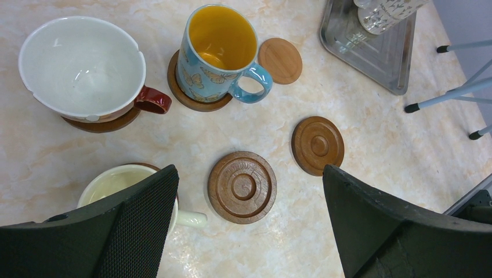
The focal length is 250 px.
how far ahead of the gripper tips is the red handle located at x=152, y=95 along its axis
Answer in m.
0.140
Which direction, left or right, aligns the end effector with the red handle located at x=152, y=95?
left
